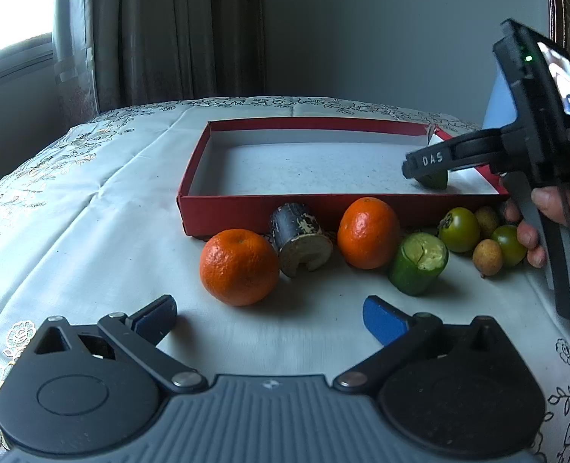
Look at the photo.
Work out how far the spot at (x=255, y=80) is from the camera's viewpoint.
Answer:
119.2 cm
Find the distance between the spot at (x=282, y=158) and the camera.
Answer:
30.9 cm
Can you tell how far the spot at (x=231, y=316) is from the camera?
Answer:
14.9 cm
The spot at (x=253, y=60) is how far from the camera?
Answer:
112.5 cm
